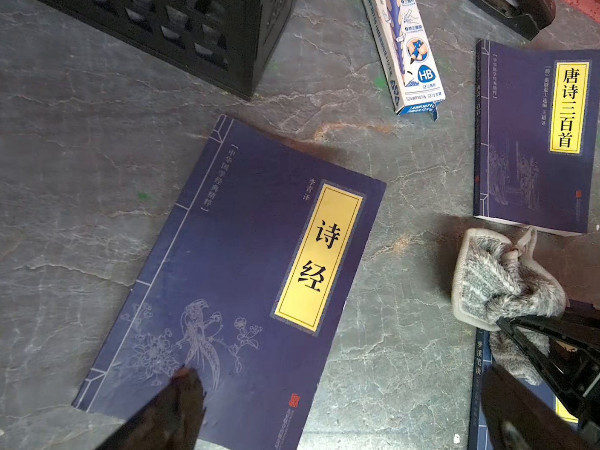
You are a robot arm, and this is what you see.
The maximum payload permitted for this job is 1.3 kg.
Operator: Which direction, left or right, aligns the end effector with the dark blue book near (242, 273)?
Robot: Left
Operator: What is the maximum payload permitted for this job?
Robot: The maximum permitted payload is 1.3 kg.
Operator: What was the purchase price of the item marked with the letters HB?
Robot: The photo cannot show that.
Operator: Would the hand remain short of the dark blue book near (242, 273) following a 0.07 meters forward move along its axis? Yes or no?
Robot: Yes
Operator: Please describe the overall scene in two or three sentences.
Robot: Several dark blue books with yellow title panels lie on a grey, marbled surface. A grey cloth is near a black gripper on the right, while a black slotted container and a mostly white and blue box are near the top. Dark, blurred shapes also appear along the bottom edge.
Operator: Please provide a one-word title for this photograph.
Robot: Tabletop
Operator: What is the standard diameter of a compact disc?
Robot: A standard compact disc is 120 millimetres in diameter.
